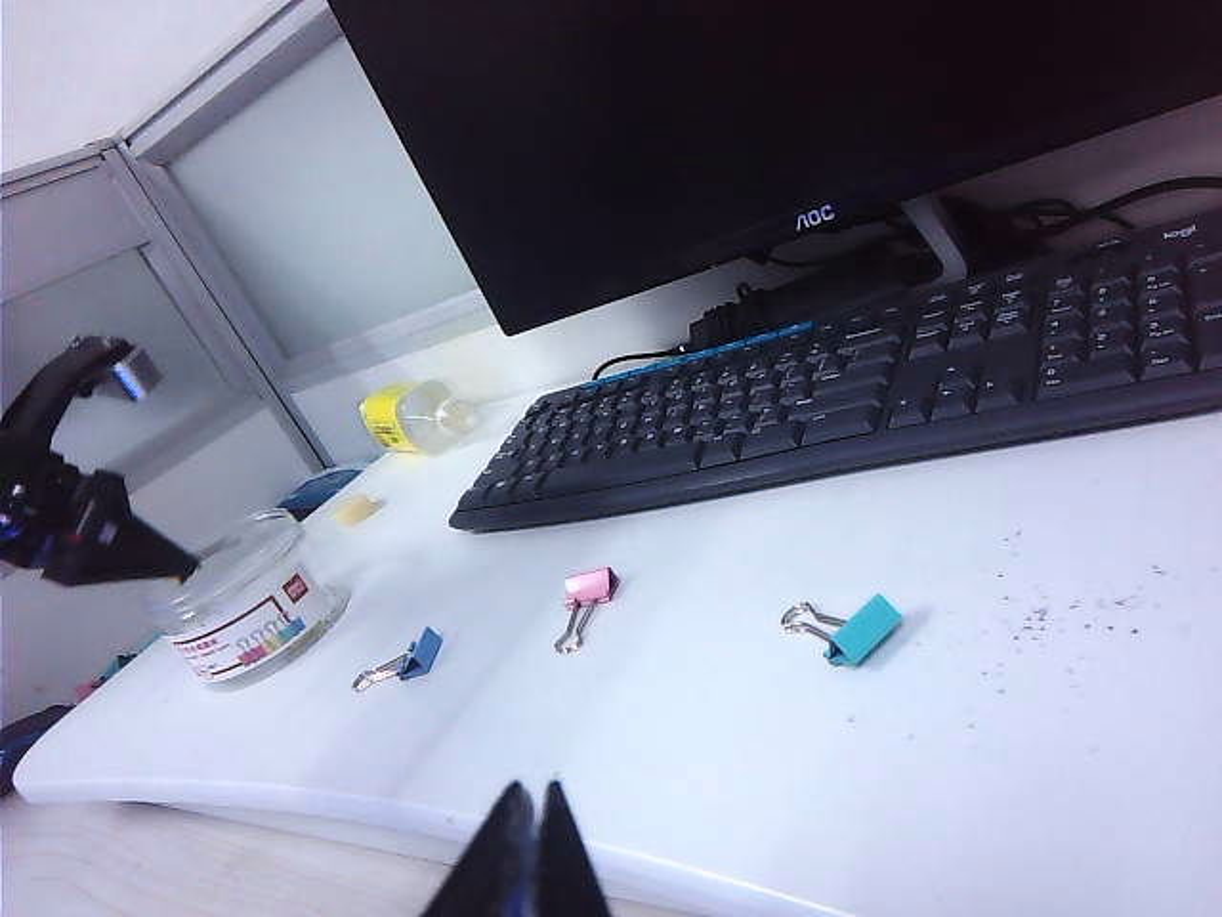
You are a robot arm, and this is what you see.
(1) Does a 10 centimetres opening suffice to grasp the bottle at (409, 415) across its width?
Options: No | Yes
Solution: Yes
(2) From the bottle at (409, 415), how far is the teal clip at (860, 635)?
Options: 50.1 centimetres | 19.9 centimetres | 79.5 centimetres | 31.6 centimetres
Solution: 50.1 centimetres
